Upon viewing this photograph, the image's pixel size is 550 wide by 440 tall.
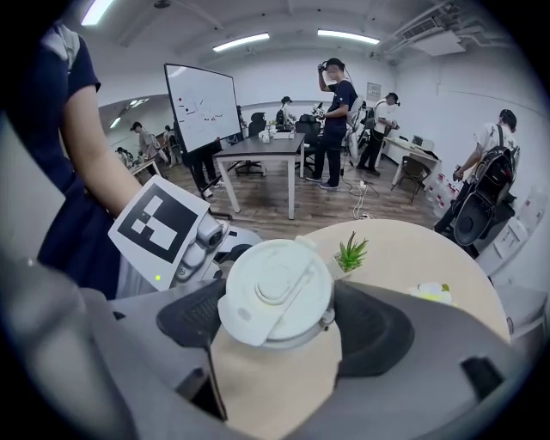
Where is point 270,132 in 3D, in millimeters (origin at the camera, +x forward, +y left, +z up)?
(1362, 91, 989)

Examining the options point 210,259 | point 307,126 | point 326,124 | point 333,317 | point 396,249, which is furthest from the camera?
point 307,126

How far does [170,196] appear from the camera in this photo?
91 mm

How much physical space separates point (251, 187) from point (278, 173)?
618 mm

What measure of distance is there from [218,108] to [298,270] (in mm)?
1936

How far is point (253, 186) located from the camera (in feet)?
6.555

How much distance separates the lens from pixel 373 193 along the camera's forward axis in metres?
1.697

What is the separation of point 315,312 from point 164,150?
469.6 centimetres

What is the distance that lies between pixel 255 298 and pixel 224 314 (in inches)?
0.94

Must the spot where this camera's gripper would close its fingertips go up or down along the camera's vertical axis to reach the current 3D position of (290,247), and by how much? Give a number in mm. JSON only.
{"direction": "up", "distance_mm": 29}

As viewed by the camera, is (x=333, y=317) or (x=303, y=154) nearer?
(x=333, y=317)

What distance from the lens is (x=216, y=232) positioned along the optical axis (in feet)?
0.371

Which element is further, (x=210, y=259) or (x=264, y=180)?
(x=264, y=180)

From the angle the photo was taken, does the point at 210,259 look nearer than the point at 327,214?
Yes

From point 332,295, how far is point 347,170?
2677 mm

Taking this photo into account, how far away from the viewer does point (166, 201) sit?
8.7cm

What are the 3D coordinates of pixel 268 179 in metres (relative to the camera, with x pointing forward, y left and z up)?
(2.132, 0.160, 0.640)

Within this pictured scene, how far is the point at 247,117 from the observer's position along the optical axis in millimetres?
3149

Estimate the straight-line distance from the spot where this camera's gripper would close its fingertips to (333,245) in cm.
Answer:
26.5

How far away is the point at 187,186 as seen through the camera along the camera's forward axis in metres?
2.186

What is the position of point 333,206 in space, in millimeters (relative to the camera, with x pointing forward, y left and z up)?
(1556, -692, 130)

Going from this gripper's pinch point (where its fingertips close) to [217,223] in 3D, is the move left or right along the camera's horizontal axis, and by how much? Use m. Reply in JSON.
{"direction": "left", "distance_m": 0.050}

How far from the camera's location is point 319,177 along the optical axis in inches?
78.07

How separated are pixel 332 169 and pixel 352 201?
0.528 meters

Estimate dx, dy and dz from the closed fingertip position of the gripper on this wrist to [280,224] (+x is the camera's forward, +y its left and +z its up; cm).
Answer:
(129.1, -3.4, -3.1)

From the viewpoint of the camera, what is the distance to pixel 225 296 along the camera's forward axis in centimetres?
7.2

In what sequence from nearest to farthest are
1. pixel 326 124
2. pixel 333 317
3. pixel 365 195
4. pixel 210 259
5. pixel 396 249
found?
1. pixel 333 317
2. pixel 210 259
3. pixel 396 249
4. pixel 326 124
5. pixel 365 195
